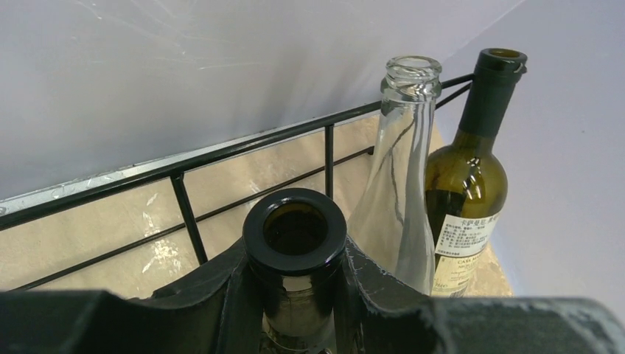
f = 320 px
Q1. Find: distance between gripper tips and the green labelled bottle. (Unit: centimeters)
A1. roughly 16.3cm

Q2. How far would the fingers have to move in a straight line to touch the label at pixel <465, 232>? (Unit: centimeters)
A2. roughly 17.1cm

